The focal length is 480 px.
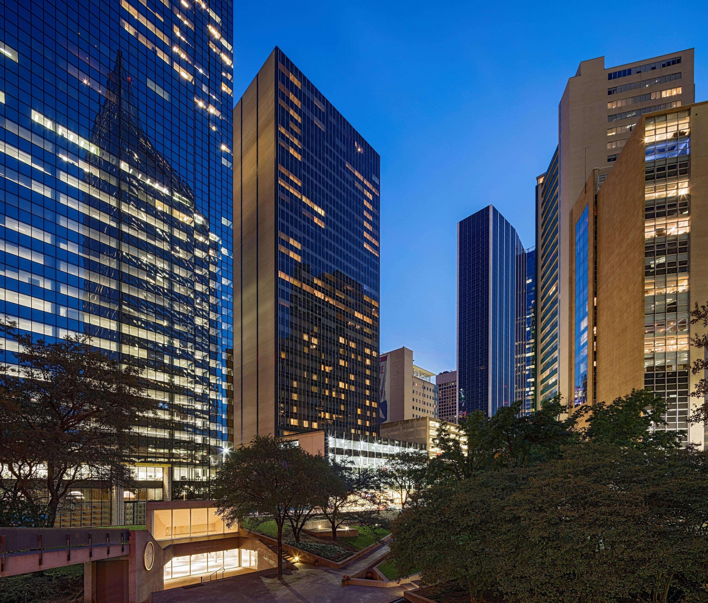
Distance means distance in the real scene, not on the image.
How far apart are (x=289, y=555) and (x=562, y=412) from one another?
27415mm

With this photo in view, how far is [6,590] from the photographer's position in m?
25.5

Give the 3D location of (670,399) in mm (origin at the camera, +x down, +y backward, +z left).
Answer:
(14064, -68312, -45182)

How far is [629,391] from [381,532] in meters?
43.0

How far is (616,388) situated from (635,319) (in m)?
12.5

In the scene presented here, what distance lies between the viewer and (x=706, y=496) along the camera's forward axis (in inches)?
693

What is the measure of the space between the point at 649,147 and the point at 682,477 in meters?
70.4

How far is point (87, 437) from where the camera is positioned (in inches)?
1216

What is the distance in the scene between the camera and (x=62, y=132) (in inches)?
3132

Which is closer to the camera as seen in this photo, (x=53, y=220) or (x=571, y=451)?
(x=571, y=451)

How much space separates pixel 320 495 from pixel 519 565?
26382mm

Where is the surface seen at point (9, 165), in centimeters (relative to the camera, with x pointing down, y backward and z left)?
(-2005, -7031, 5060)

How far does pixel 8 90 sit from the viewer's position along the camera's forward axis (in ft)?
232

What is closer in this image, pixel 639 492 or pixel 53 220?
pixel 639 492

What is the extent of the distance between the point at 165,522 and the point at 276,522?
9840mm

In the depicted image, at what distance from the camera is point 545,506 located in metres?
18.8

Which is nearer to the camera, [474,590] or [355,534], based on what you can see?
[474,590]

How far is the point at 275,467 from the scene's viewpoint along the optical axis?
38656mm

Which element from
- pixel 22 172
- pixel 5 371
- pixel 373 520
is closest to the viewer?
pixel 5 371

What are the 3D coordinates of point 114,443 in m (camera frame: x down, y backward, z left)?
(9.74, -32.69, 16.37)

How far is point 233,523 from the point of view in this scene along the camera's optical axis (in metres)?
47.1

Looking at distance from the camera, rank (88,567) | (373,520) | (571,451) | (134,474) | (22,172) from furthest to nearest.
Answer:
(22,172)
(373,520)
(134,474)
(88,567)
(571,451)

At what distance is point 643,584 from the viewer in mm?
16875
